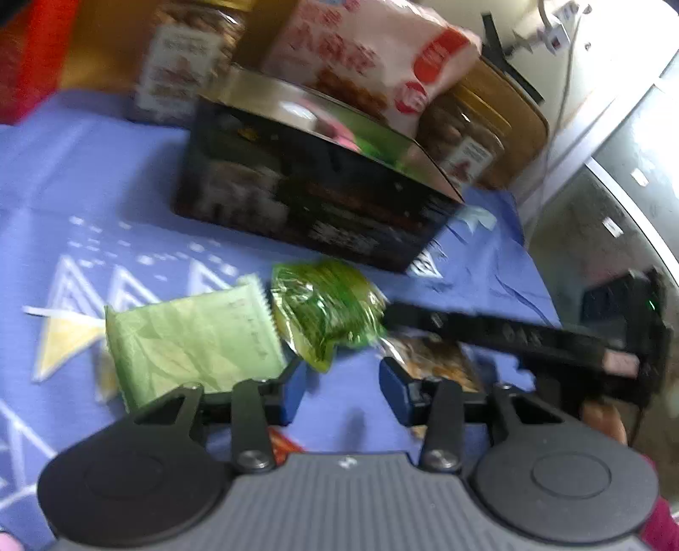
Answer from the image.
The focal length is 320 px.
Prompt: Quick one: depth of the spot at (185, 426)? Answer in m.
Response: 0.066 m

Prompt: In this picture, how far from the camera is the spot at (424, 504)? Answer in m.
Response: 0.046 m

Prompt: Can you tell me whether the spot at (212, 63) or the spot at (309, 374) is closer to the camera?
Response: the spot at (309, 374)

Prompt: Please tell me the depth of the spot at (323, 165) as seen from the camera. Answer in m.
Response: 0.178 m

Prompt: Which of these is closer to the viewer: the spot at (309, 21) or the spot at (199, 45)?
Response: the spot at (199, 45)

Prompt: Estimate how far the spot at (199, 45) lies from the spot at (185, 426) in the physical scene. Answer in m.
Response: 0.296 m

